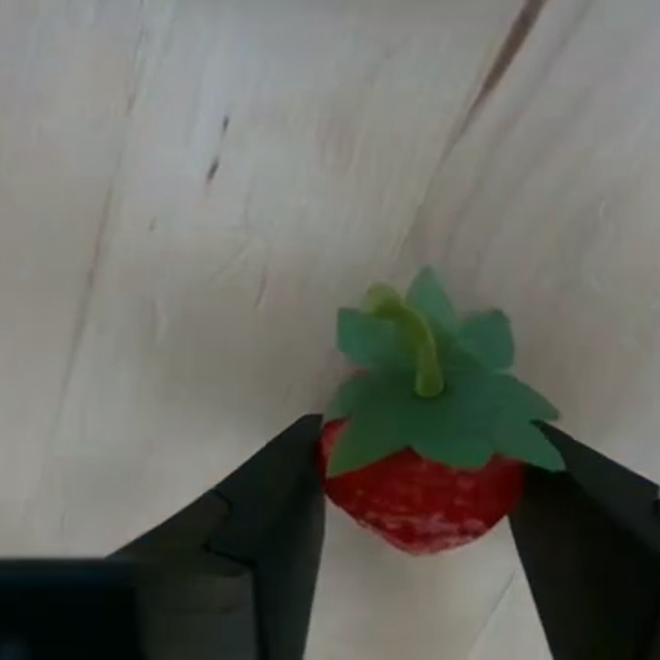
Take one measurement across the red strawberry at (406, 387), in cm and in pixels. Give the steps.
Physical size ≈ 3.8 cm
Edges: (365, 308), (483, 532)
Apparent size = sqrt((483 - 365)^2 + (532 - 308)^2) = 253 px
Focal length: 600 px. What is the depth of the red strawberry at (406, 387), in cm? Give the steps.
Depth = focal length * physical size / apparent size = 600 * 3.8 / 253 = 9.0 cm
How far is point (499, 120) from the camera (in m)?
0.09
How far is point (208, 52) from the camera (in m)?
0.09
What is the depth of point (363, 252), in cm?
9.3
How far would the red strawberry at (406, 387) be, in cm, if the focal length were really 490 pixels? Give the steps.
Depth = focal length * physical size / apparent size = 490 * 3.8 / 253 = 7.4 cm
